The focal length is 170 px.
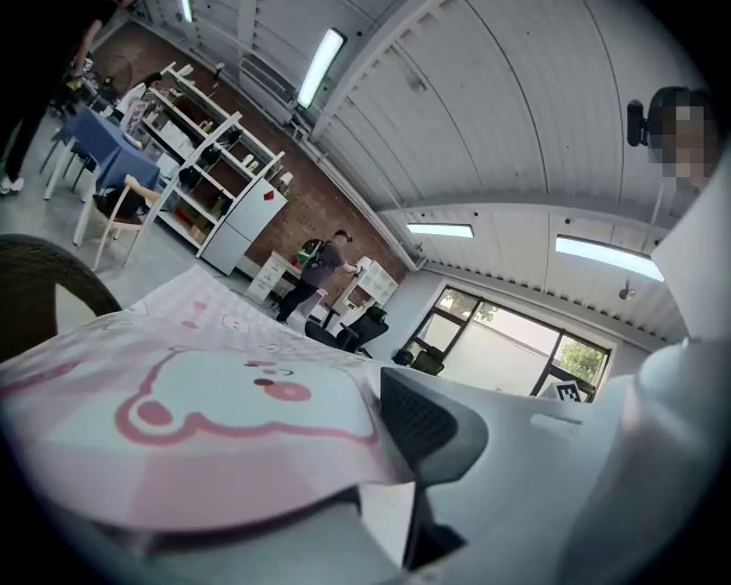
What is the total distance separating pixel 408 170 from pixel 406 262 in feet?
7.791

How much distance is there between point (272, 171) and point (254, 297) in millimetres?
2101

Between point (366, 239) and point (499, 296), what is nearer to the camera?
point (499, 296)

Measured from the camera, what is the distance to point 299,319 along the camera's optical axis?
288.0cm

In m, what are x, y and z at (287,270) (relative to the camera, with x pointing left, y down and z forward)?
(1.280, -0.280, 2.595)

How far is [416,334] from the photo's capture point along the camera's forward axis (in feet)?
12.228

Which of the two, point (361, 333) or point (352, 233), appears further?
point (352, 233)

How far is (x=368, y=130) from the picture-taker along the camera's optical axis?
1822mm

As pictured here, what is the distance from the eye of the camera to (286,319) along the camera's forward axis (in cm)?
225.2

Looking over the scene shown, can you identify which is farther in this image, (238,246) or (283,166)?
(283,166)

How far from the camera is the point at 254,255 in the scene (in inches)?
105.36

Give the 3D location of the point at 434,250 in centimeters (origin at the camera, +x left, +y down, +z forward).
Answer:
(-147.4, -81.2, 359.1)

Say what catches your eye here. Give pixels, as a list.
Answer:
- tablecloth [206,423]

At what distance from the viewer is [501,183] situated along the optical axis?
53.75 inches

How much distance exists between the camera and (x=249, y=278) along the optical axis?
9.052 feet

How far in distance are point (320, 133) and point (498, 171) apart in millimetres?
2706

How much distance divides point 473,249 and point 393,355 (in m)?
2.617

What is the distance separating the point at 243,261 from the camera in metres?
2.600
